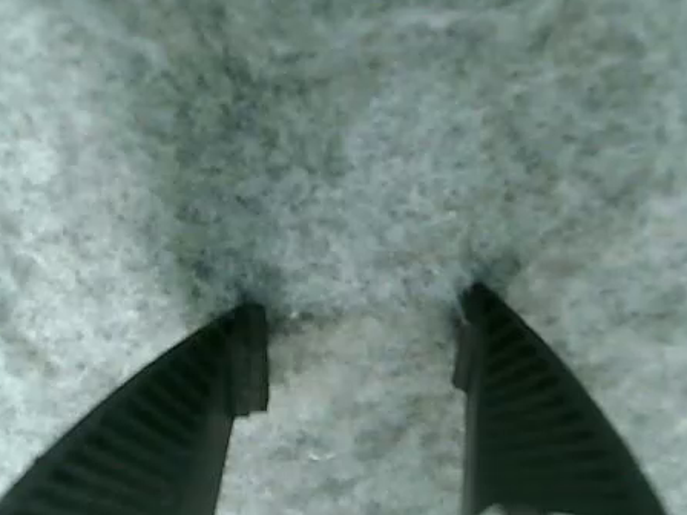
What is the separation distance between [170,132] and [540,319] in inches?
3.24

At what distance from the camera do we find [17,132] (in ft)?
0.386

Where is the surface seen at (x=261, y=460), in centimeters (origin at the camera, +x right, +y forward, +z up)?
(-1.9, 15.9, -4.6)

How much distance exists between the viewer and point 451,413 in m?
0.153

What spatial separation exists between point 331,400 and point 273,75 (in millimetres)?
70

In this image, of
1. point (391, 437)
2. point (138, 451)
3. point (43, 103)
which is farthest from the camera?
point (391, 437)

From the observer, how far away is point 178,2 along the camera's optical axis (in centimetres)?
10.5

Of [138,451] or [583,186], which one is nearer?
[138,451]

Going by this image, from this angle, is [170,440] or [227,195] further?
[227,195]

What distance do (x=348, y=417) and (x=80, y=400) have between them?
0.192 feet

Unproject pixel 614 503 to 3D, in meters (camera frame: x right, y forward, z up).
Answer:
(0.031, 0.084, -0.028)

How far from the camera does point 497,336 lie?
0.385ft

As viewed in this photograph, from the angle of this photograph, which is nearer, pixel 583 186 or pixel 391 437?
pixel 583 186

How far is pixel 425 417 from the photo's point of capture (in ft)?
0.505

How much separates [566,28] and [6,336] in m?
0.122

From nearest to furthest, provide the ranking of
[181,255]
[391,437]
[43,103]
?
[43,103] → [181,255] → [391,437]

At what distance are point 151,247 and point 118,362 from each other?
29 mm

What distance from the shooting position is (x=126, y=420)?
0.098 meters

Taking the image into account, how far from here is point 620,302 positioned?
5.54 inches

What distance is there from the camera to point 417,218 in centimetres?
13.2

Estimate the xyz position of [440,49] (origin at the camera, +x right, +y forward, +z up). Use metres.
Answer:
(0.016, 0.113, 0.034)

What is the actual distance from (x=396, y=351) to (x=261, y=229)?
0.121 feet

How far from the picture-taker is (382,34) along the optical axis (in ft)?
0.363
